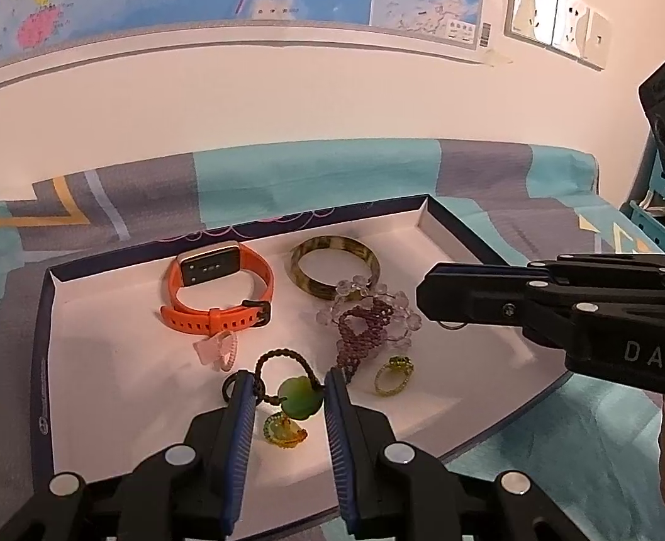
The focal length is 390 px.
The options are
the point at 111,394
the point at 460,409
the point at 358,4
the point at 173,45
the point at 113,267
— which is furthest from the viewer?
the point at 358,4

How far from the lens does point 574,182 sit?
523mm

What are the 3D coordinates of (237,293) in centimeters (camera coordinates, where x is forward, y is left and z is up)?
(24.1, 6.0, -1.4)

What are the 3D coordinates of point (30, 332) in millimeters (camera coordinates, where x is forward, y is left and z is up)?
(188, 189, -39)

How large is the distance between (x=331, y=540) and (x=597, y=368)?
0.413 ft

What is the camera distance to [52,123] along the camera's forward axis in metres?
0.234

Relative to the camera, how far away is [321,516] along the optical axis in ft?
0.401

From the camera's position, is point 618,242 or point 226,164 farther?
point 618,242

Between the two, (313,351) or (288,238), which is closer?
(313,351)

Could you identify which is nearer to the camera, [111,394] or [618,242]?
[111,394]

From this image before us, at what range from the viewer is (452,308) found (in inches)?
5.70

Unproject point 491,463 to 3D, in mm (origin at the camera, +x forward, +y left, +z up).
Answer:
(173, -86, -99)

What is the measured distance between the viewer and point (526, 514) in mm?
57

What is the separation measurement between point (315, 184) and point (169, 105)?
148 mm

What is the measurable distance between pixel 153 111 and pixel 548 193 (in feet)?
1.701

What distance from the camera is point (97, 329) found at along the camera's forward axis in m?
0.200

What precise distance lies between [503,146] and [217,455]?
0.481m

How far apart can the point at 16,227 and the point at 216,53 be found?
0.737 feet

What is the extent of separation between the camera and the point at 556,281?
0.453ft

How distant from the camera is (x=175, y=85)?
0.872ft

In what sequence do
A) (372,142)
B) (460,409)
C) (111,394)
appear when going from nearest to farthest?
1. (111,394)
2. (460,409)
3. (372,142)

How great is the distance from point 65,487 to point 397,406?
0.549ft

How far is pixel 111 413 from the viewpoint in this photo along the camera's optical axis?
0.533 feet
